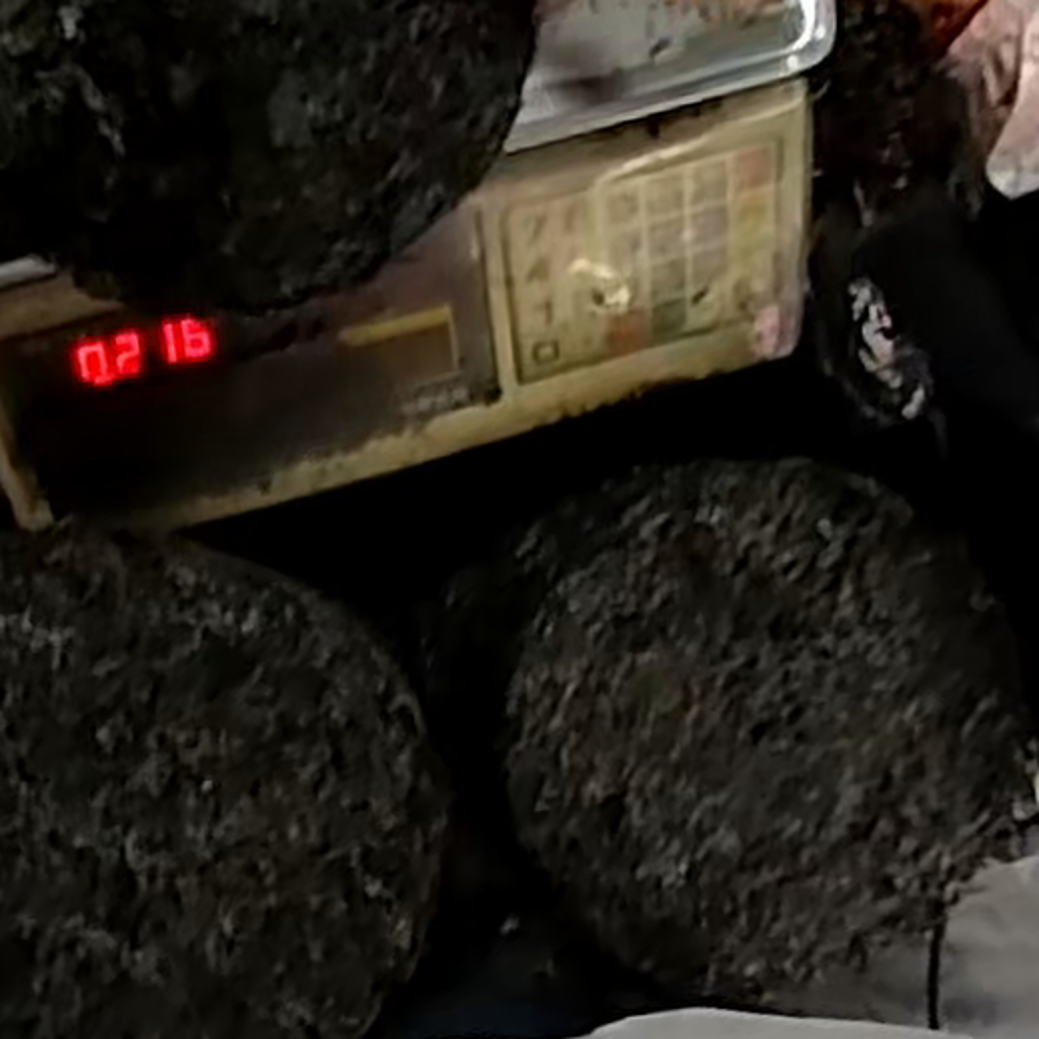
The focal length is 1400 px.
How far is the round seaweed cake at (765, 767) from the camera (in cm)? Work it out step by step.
Edge pixels: (765, 460), (765, 1007)
Real span ~ 21.7 cm
Span in the image = 1007 - 460 = 547 px
Depth = focal length * real span / span in the image = 1400 * 21.7 / 547 = 55.5 cm
